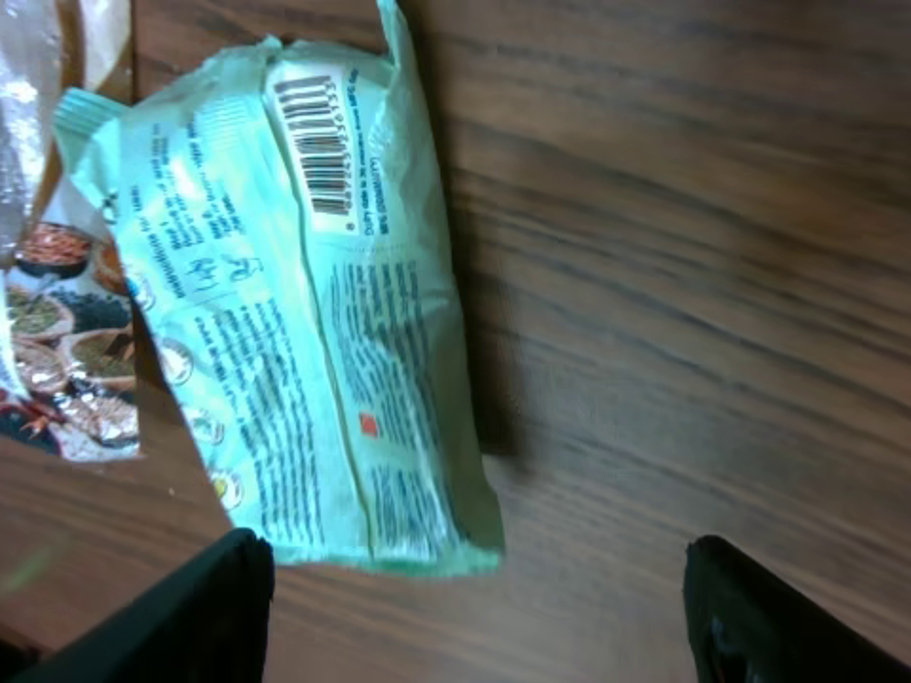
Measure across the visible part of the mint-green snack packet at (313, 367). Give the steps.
Actual span ~ 11.6 cm
Opposite edges: (223, 51), (371, 569)
Span in the image = sqrt((371 - 223)**2 + (569 - 51)**2) = 539 px
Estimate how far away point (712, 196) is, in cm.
11.1
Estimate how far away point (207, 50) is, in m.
0.129
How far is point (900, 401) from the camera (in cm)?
11.8
